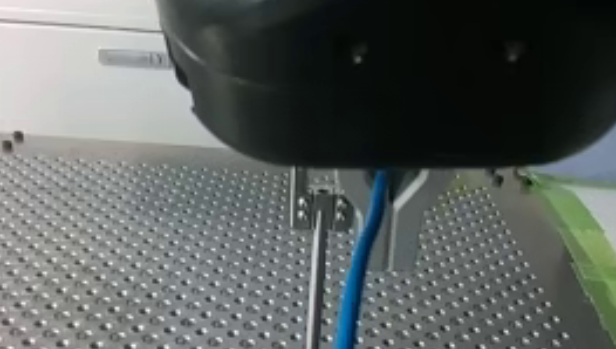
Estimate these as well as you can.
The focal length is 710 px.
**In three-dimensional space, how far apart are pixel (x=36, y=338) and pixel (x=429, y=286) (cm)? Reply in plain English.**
Taking depth into account, pixel (x=36, y=338) and pixel (x=429, y=286) are 27.0 cm apart.

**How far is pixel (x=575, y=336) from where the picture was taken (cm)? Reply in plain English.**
Pixel (x=575, y=336) sits 47.0 cm from the camera.

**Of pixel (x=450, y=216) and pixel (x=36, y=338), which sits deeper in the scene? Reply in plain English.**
In this photo, of pixel (x=450, y=216) and pixel (x=36, y=338), the more distant one is pixel (x=450, y=216).

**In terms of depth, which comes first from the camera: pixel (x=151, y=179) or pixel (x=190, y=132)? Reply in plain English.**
Pixel (x=151, y=179) and pixel (x=190, y=132) differ in depth, and the closer of them is pixel (x=151, y=179).

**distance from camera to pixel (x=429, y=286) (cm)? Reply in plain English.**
Looking through the camera, pixel (x=429, y=286) is about 51.9 cm away.

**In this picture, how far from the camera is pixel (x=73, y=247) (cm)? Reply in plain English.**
From the viewpoint of this photo, pixel (x=73, y=247) is 54.3 cm away.

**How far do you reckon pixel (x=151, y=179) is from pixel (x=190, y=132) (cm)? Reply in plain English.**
The straight-line distance between pixel (x=151, y=179) and pixel (x=190, y=132) is 58.3 cm.

